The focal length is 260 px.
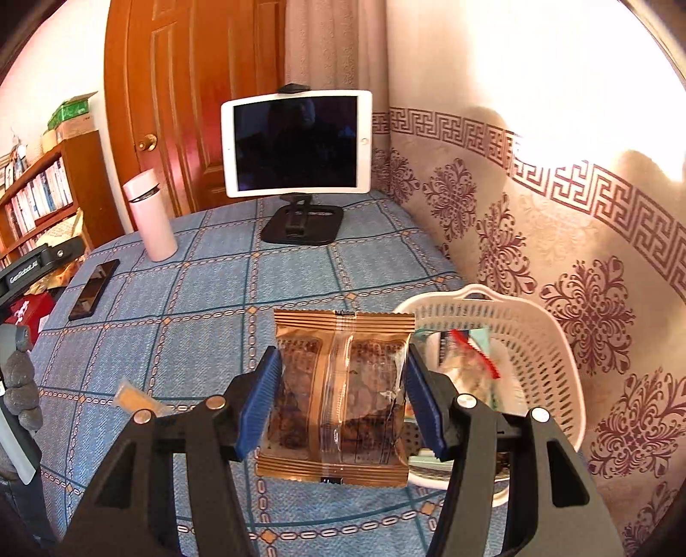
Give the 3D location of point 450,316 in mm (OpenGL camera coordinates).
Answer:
(101, -31, -229)

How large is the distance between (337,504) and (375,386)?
0.137 metres

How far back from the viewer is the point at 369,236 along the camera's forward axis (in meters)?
0.444

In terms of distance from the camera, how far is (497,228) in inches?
10.16

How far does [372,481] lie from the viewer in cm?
8.2

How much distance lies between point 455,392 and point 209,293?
34.3cm

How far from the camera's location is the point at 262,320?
300 mm

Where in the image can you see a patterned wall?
(578,256)

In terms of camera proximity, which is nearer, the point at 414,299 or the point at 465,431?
the point at 465,431

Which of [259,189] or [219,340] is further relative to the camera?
[259,189]

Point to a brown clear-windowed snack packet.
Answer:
(338,398)

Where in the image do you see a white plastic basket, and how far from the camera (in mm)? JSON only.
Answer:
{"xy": [535, 342], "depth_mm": 196}

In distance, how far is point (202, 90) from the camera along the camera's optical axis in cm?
66.1

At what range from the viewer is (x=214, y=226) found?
491mm

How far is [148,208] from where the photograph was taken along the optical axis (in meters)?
0.340

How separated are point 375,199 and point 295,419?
1.666 feet

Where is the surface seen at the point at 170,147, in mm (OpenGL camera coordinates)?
(-661, 523, -759)

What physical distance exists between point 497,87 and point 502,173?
11.8cm

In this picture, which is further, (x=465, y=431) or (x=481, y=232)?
(x=481, y=232)

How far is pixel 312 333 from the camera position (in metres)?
0.115
